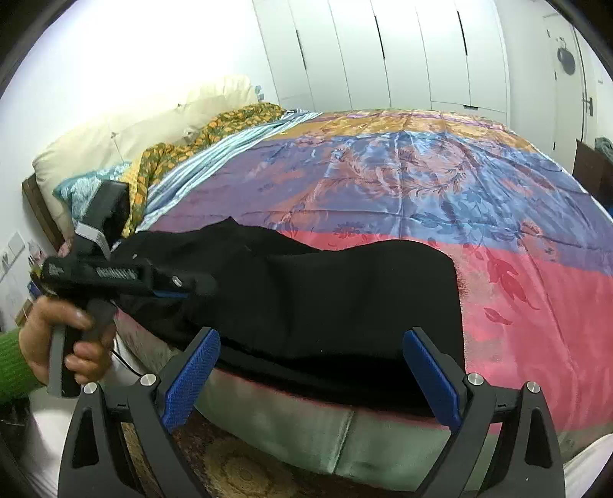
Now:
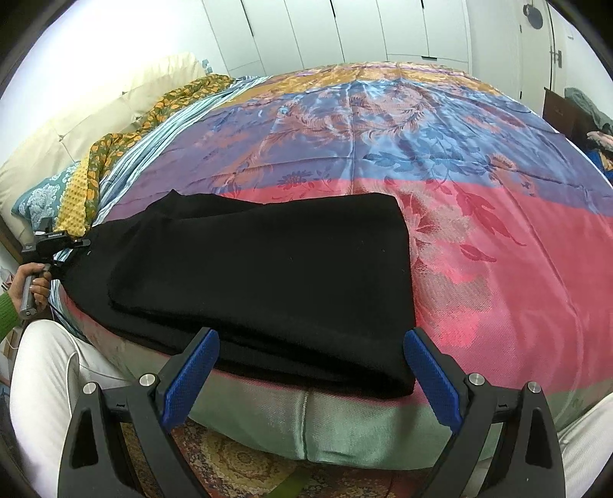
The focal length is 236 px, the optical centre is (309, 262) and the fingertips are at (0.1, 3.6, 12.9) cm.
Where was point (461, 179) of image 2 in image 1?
[492, 245]
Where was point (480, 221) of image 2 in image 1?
[503, 287]
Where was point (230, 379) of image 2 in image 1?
[280, 395]
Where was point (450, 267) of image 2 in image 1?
[474, 326]
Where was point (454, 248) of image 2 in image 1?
[480, 310]
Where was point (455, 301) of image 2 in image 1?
[474, 355]
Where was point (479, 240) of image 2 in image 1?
[500, 304]
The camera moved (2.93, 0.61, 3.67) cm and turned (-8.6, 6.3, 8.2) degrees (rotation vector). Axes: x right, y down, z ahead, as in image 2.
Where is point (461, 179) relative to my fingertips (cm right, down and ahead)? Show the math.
Match in image 1: (492, 245)
Lens distortion: too large to triangulate
Depth by eye ≈ 23.2 cm
Right of the camera ≈ 18.5 cm
Down from the camera ≈ -10.3 cm
Offset = (right, down, depth) - fingertips = (18.5, -10.3, 23.2) - (0.1, 3.6, 12.9) = (18.4, -13.9, 10.3) cm
If I closed now, would that point be between the fingertips? no
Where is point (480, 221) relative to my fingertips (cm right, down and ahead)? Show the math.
Match in image 1: (503, 287)
Lens distortion: too large to triangulate
Depth by eye ≈ 18.1 cm
Right of the camera ≈ 16.4 cm
Down from the camera ≈ -4.0 cm
Offset = (right, down, depth) - fingertips = (16.4, -4.0, 18.1) - (0.1, 3.6, 12.9) = (16.3, -7.6, 5.2) cm
If I closed now, would that point be between the fingertips? no
